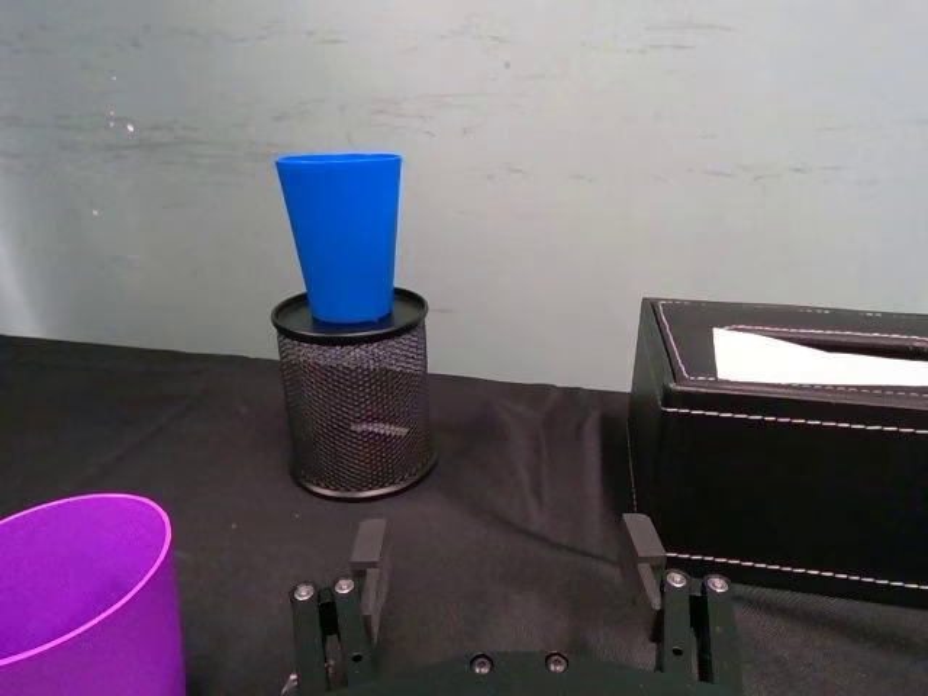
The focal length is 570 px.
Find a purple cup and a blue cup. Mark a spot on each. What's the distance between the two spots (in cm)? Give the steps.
Purple cup: pixel (89, 587), depth: about 18.9 cm
Blue cup: pixel (340, 196), depth: about 26.5 cm
Offset across the image: about 16.5 cm
Depth offset = 26.5 - 18.9 = 7.6 cm
Distance = sqrt(offset across the image^2 + depth offset^2) = sqrt(16.5^2 + 7.6^2) = 18.2 cm
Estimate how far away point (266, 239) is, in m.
0.782
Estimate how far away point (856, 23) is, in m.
0.572
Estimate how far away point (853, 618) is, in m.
0.233
